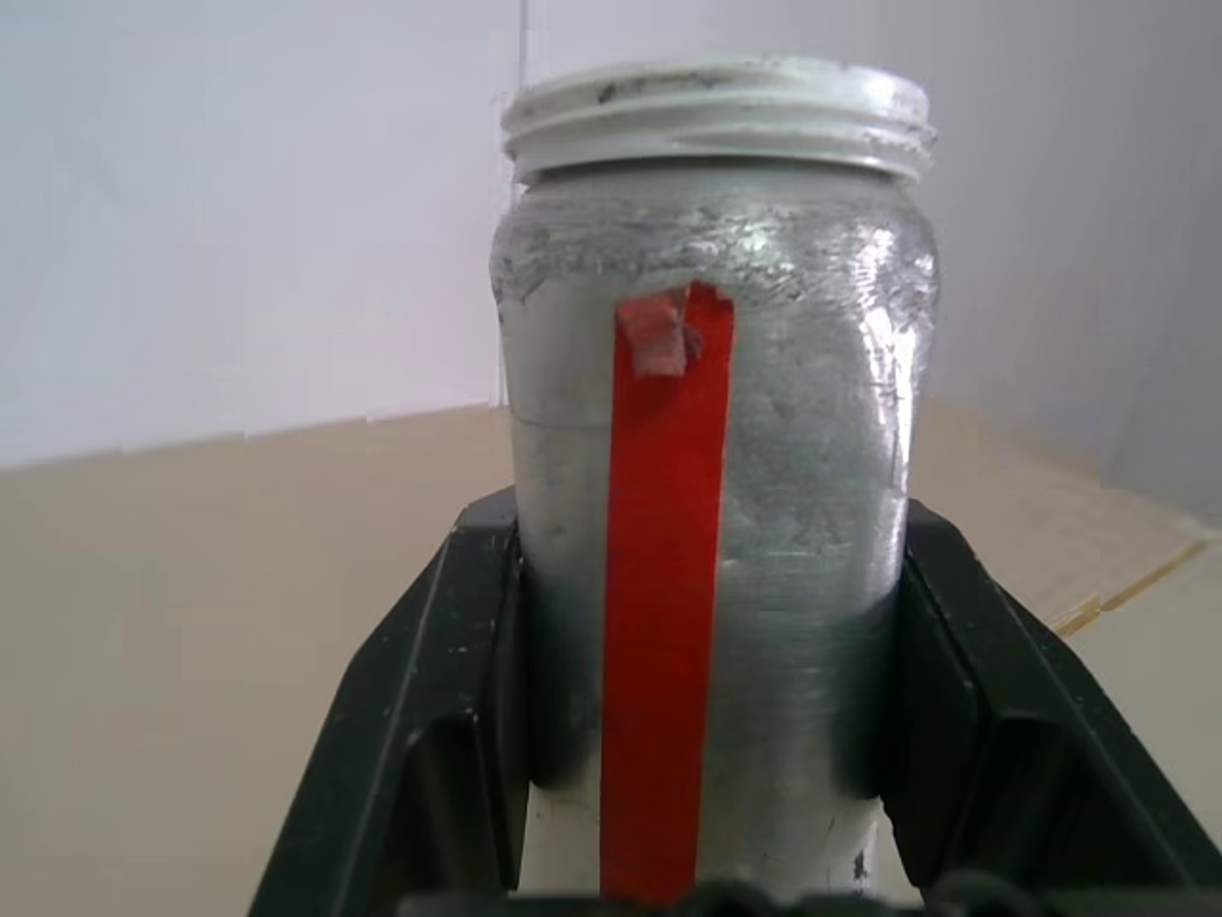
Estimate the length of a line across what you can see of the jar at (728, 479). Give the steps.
True size: about 3.6 cm
Edges: (515, 488), (908, 472)
Size in pixels = sqrt((908 - 515)^2 + (488 - 472)^2) = 393 px
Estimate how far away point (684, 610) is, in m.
0.06
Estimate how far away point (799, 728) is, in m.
0.07
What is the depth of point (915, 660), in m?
0.07
